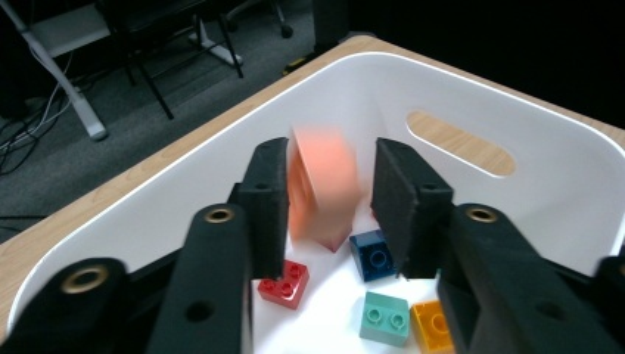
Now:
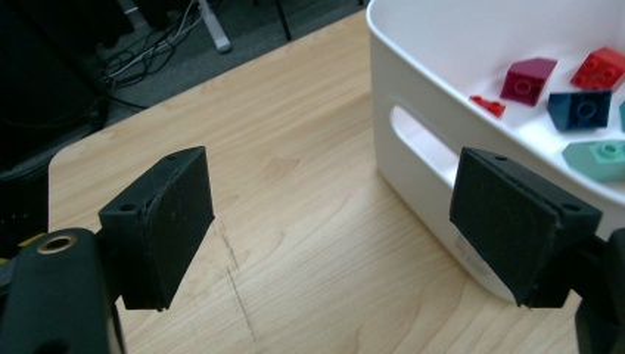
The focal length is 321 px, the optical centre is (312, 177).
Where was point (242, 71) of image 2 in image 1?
[31, 235]
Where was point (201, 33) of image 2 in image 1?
[71, 120]
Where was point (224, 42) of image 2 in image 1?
[98, 128]
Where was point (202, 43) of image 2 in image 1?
[73, 131]
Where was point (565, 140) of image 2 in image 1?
[366, 289]
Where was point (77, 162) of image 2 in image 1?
out of view
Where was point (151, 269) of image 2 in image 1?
on the gripper
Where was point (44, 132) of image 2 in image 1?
out of view
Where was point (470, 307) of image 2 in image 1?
out of view
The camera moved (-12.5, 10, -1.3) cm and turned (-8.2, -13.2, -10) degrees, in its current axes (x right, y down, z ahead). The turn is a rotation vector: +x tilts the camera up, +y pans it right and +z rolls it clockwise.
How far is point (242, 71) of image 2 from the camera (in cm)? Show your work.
Match in image 1: (31, 235)
Lens distortion: small
With the camera's turn undone = (31, 235) rotated by (8.2, 13.2, 10) degrees = (141, 147)
Shift in x = 141 − 242 = -101 px
Pixels from centre = 141 − 312 = -171 px
Depth = (focal length × move right − pixels from centre × move ahead) ÷ shift = (321 × (-12.5) − (-171) × (-1.3)) ÷ (-101) = (-4012.5 − 222.3) ÷ (-101) = -4234.8 ÷ (-101) = 41.9 cm
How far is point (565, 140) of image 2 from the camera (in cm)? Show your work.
Match in image 1: (366, 289)
Lens distortion: small
With the camera's turn undone = (366, 289) rotated by (8.2, 13.2, 10) degrees = (425, 259)
Shift in x = 425 − 565 = -140 px
Pixels from centre = 425 − 312 = 113 px
Depth = (focal length × move right − pixels from centre × move ahead) ÷ shift = (321 × (-12.5) − 113 × (-1.3)) ÷ (-140) = (-4012.5 − (-146.9)) ÷ (-140) = -3865.6 ÷ (-140) = 27.6 cm
